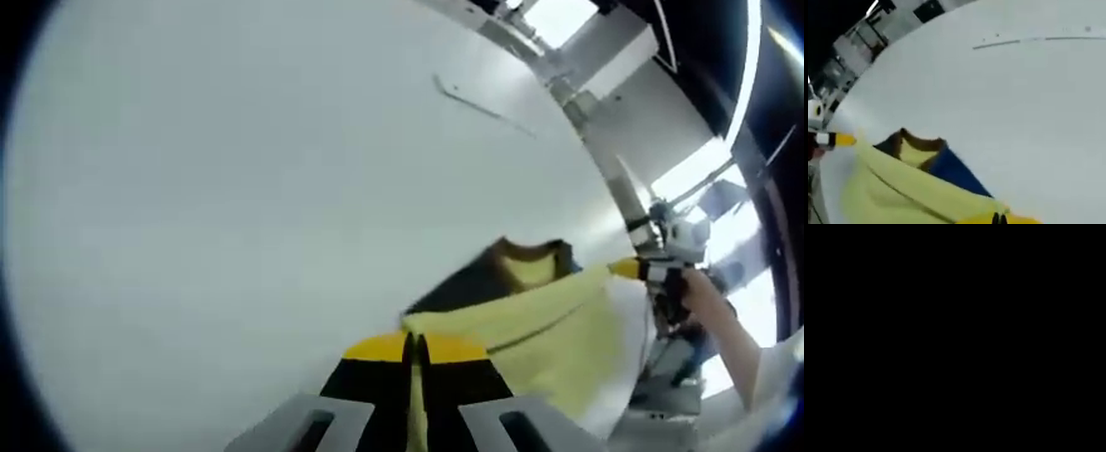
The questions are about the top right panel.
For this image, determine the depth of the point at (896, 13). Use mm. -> around 3032 mm
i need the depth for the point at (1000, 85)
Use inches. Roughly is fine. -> around 10 in
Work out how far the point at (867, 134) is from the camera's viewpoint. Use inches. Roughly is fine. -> around 19 in
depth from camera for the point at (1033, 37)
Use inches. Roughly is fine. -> around 12 in
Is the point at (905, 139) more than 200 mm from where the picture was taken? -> yes
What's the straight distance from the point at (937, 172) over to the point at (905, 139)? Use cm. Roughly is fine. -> around 12 cm
